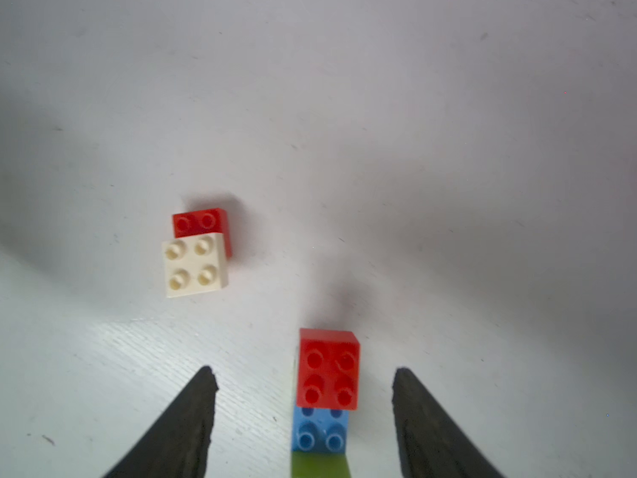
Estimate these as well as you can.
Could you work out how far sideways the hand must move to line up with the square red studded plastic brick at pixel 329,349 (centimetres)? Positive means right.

1.6

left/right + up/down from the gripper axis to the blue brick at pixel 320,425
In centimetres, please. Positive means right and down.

(1.3, 8.0)

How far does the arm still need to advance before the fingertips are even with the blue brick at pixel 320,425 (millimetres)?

34

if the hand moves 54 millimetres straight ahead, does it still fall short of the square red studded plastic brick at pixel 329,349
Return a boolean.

False

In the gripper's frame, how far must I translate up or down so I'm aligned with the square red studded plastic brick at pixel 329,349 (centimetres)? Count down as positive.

3.2

